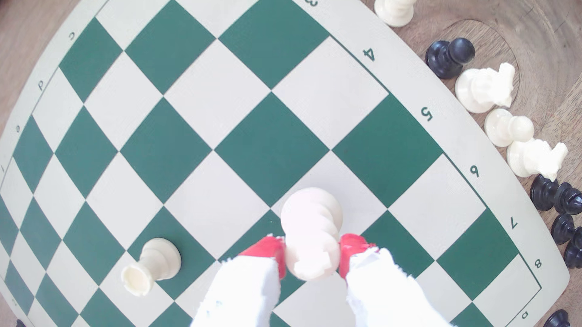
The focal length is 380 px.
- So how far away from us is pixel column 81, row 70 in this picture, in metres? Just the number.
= 0.166
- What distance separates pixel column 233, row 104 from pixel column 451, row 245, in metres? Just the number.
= 0.124
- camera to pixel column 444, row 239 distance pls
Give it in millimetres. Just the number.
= 167
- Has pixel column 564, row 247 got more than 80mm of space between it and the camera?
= Yes.
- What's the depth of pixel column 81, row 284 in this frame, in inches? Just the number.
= 7.1
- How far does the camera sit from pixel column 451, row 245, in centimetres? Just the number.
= 16.7
